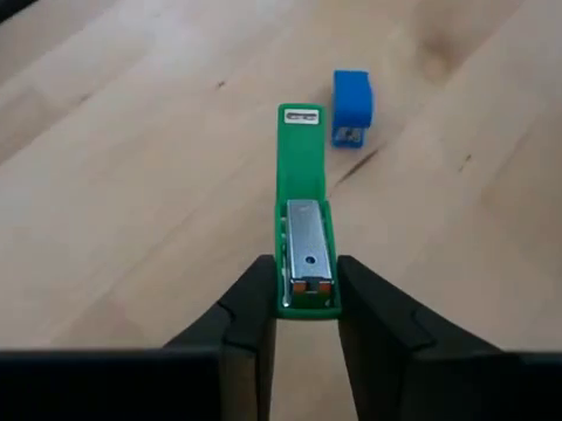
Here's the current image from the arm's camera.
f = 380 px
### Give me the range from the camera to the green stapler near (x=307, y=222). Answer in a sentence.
Measured from the camera, the green stapler near (x=307, y=222) is 10.8 centimeters away.

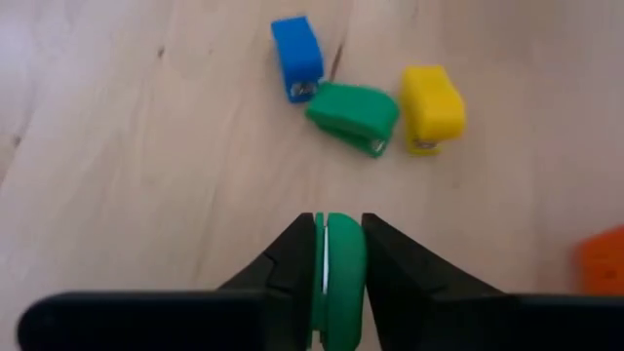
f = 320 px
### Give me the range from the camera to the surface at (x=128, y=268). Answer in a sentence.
Measured from the camera, the surface at (x=128, y=268) is 13.0 centimeters away.

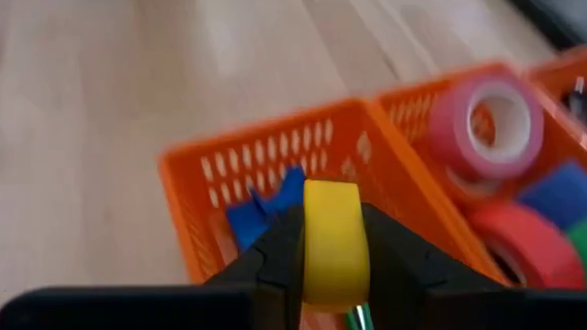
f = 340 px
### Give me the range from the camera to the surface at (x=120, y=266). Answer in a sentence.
Measured from the camera, the surface at (x=120, y=266) is 17.8 centimeters away.

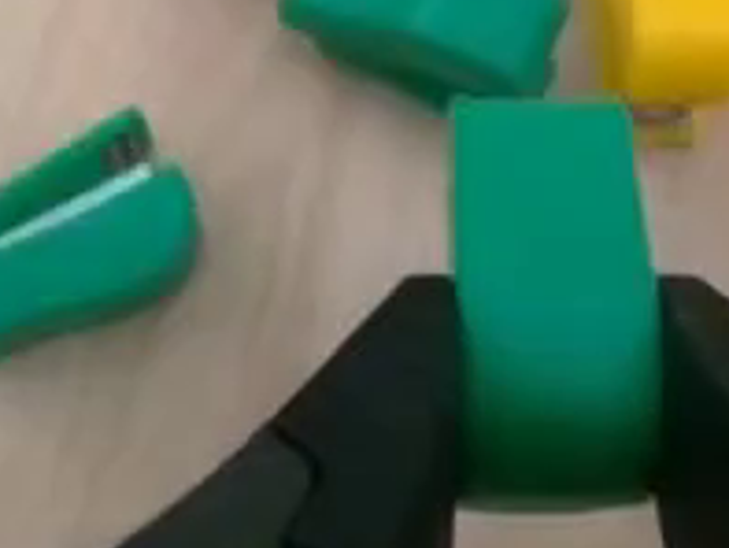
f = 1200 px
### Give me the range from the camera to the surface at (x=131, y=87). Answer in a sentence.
Measured from the camera, the surface at (x=131, y=87) is 17.4 centimeters away.

